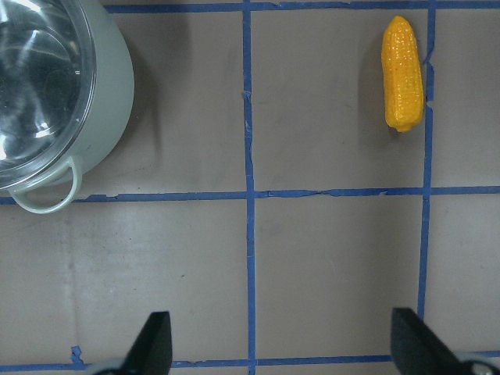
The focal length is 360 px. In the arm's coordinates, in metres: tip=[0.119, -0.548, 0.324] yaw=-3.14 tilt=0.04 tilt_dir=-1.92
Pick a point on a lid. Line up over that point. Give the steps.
Lid: pixel (48, 54)
Spot straight below the gripper: (258, 216)
Offset right in the picture ≈ -0.241 m
Offset up in the picture ≈ 0.199 m
Picture right, in the arm's axes = (cos(yaw), sin(yaw)) = (cos(-3.14), sin(-3.14)) = (-1.000, -0.002)
Picture up, in the arm's axes = (-sin(yaw), cos(yaw)) = (0.002, -1.000)
Move = offset right × picture right + offset up × picture up = -0.241 × (-1.000, -0.002) + 0.199 × (0.002, -1.000) = (0.241, -0.199) m
Goal = tip + move = (0.119, -0.548) + (0.241, -0.199) = (0.360, -0.747) m
Length of the move = √(0.241² + (-0.199)²) = 0.313 m
Lined up before the move (within 0.02 m)? 0.313 ≥ 0.02, so no
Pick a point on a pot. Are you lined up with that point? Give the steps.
Pot: pixel (66, 74)
Spot straight below the gripper: (258, 216)
Offset right in the picture ≈ -0.223 m
Offset up in the picture ≈ 0.177 m
Picture right, in the arm's axes = (cos(yaw), sin(yaw)) = (cos(-3.14), sin(-3.14)) = (-1.000, -0.002)
Picture up, in the arm's axes = (-sin(yaw), cos(yaw)) = (0.002, -1.000)
Move = offset right × picture right + offset up × picture up = -0.223 × (-1.000, -0.002) + 0.177 × (0.002, -1.000) = (0.223, -0.177) m
Goal = tip + move = (0.119, -0.548) + (0.223, -0.177) = (0.342, -0.725) m
Length of the move = √(0.223² + (-0.177)²) = 0.285 m
Lined up (within 0.02 m)? 0.285 ≥ 0.02, so no
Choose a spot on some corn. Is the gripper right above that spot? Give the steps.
Corn: pixel (403, 89)
Spot straight below the gripper: (258, 216)
Offset right in the picture ≈ 0.173 m
Offset up in the picture ≈ 0.156 m
Picture right, in the arm's axes = (cos(yaw), sin(yaw)) = (cos(-3.14), sin(-3.14)) = (-1.000, -0.002)
Picture up, in the arm's axes = (-sin(yaw), cos(yaw)) = (0.002, -1.000)
Move = offset right × picture right + offset up × picture up = 0.173 × (-1.000, -0.002) + 0.156 × (0.002, -1.000) = (-0.173, -0.156) m
Goal = tip + move = (0.119, -0.548) + (-0.173, -0.156) = (-0.054, -0.704) m
Length of the move = √((-0.173)² + (-0.156)²) = 0.233 m
Lined up (within 0.02 m)? 0.233 ≥ 0.02, so no
